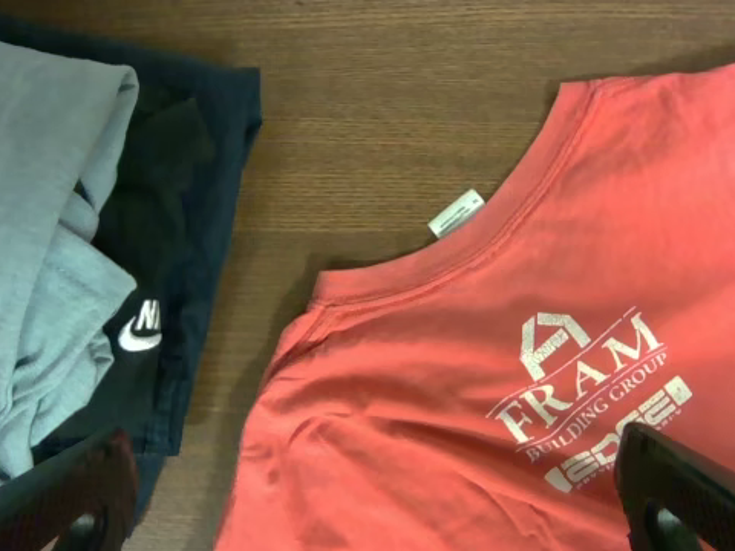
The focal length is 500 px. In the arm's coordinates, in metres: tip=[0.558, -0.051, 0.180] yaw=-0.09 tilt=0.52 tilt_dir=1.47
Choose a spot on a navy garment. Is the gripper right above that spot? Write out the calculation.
Navy garment: at (141, 398)
Spot straight below the gripper: (373, 356)
Offset right in the picture ≈ -0.113 m
Offset up in the picture ≈ -0.018 m
Picture right, in the arm's axes = (cos(yaw), sin(yaw)) = (cos(-0.09), sin(-0.09)) = (0.996, -0.090)
Picture up, in the arm's axes = (-sin(yaw), cos(yaw)) = (0.090, 0.996)
Move = offset right × picture right + offset up × picture up = -0.113 × (0.996, -0.090) + (-0.018) × (0.090, 0.996) = (-0.114, -0.008) m
Target = tip + move = (0.558, -0.051) + (-0.114, -0.008) = (0.444, -0.059) m
Length of the move = √((-0.114)² + (-0.008)²) = 0.114 m
Lined up (within 0.02 m)? 0.114 ≥ 0.02, so no
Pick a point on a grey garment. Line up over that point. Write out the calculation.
Grey garment: at (8, 115)
Spot straight below the gripper: (373, 356)
Offset right in the picture ≈ -0.147 m
Offset up in the picture ≈ 0.101 m
Picture right, in the arm's axes = (cos(yaw), sin(yaw)) = (cos(-0.09), sin(-0.09)) = (0.996, -0.090)
Picture up, in the arm's axes = (-sin(yaw), cos(yaw)) = (0.090, 0.996)
Move = offset right × picture right + offset up × picture up = -0.147 × (0.996, -0.090) + 0.101 × (0.090, 0.996) = (-0.137, 0.114) m
Target = tip + move = (0.558, -0.051) + (-0.137, 0.114) = (0.421, 0.063) m
Length of the move = √((-0.137)² + 0.114²) = 0.178 m
Lined up before moving (within 0.02 m)? 0.178 ≥ 0.02, so no
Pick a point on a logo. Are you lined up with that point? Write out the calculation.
Logo: at (135, 343)
Spot straight below the gripper: (373, 356)
Offset right in the picture ≈ -0.113 m
Offset up in the picture ≈ 0.009 m
Picture right, in the arm's axes = (cos(yaw), sin(yaw)) = (cos(-0.09), sin(-0.09)) = (0.996, -0.090)
Picture up, in the arm's axes = (-sin(yaw), cos(yaw)) = (0.090, 0.996)
Move = offset right × picture right + offset up × picture up = -0.113 × (0.996, -0.090) + 0.009 × (0.090, 0.996) = (-0.112, 0.019) m
Target = tip + move = (0.558, -0.051) + (-0.112, 0.019) = (0.446, -0.032) m
Length of the move = √((-0.112)² + 0.019²) = 0.114 m
Lined up (within 0.02 m)? 0.114 ≥ 0.02, so no
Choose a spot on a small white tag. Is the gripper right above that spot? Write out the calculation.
Small white tag: at (450, 219)
Spot straight below the gripper: (373, 356)
Offset right in the picture ≈ 0.042 m
Offset up in the picture ≈ 0.077 m
Picture right, in the arm's axes = (cos(yaw), sin(yaw)) = (cos(-0.09), sin(-0.09)) = (0.996, -0.090)
Picture up, in the arm's axes = (-sin(yaw), cos(yaw)) = (0.090, 0.996)
Move = offset right × picture right + offset up × picture up = 0.042 × (0.996, -0.090) + 0.077 × (0.090, 0.996) = (0.049, 0.073) m
Target = tip + move = (0.558, -0.051) + (0.049, 0.073) = (0.607, 0.022) m
Length of the move = √(0.049² + 0.073²) = 0.088 m
Lined up (within 0.02 m)? 0.088 ≥ 0.02, so no
